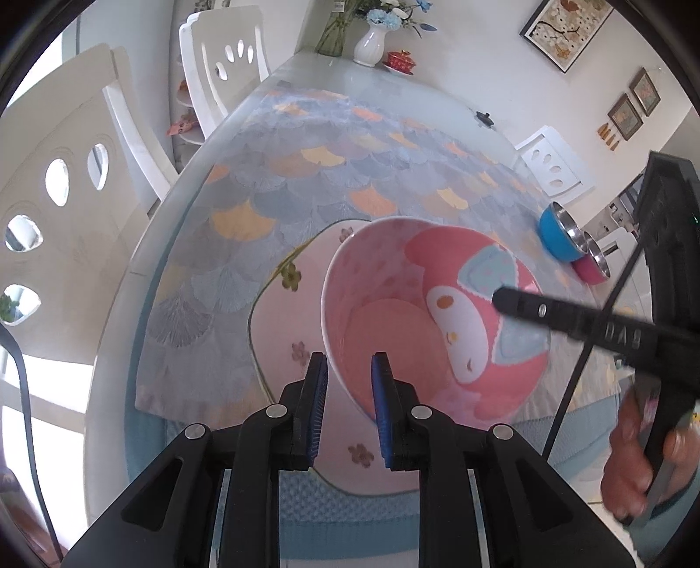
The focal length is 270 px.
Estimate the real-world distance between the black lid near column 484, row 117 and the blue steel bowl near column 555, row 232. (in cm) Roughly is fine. 65 centimetres
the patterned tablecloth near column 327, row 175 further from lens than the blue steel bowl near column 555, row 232 no
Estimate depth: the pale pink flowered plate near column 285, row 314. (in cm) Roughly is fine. 15 centimetres
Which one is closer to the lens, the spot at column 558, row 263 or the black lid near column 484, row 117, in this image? the spot at column 558, row 263
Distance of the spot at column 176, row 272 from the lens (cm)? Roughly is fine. 18 centimetres
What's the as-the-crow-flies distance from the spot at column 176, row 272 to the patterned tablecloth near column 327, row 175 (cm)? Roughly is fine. 19 centimetres
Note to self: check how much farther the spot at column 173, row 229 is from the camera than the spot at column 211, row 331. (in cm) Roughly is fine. 3 centimetres
